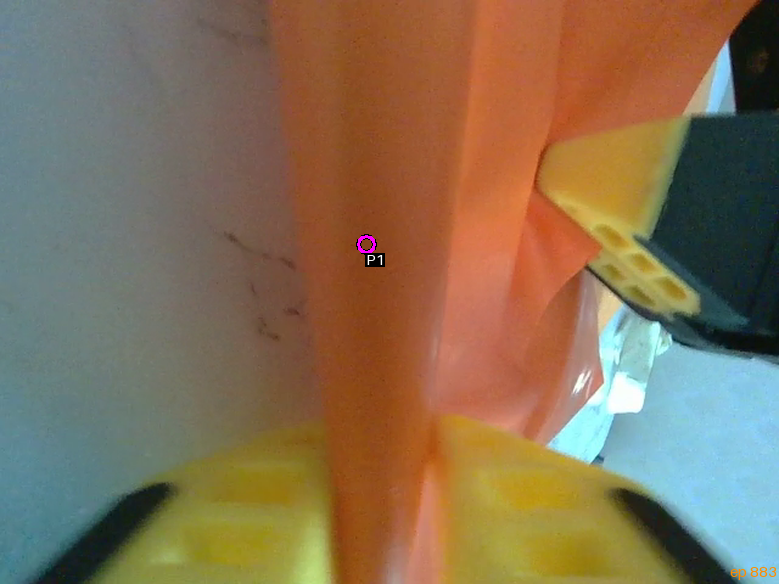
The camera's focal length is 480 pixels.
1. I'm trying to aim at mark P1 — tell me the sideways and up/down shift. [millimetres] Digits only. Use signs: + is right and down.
[-5, -40]
